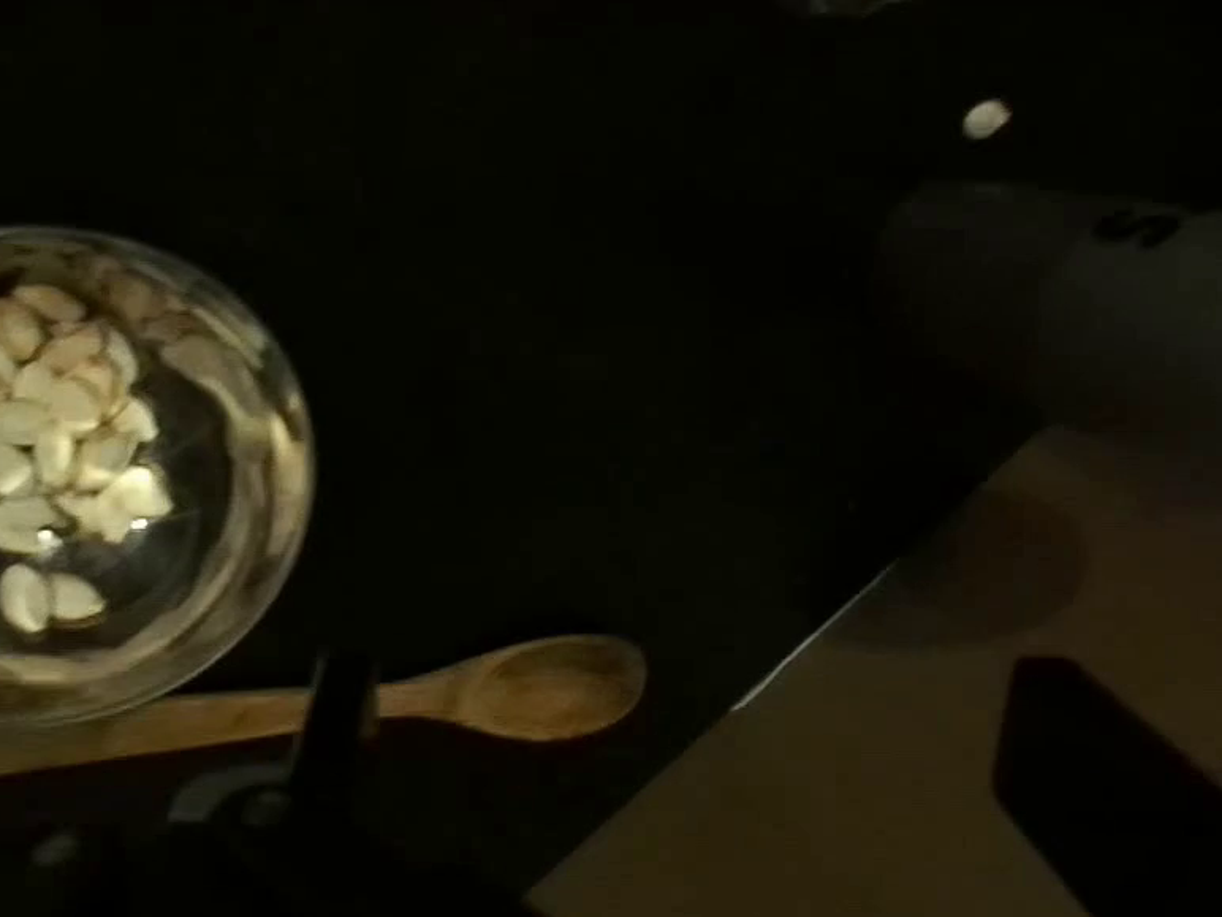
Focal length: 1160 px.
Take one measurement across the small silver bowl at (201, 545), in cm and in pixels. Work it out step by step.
Real span ≈ 11.8 cm
Opposite edges: (29, 227), (29, 726)
Span in the image = 726 - 227 = 499 px
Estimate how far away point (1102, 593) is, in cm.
47.5
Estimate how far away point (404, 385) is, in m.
0.36
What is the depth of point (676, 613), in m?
0.47
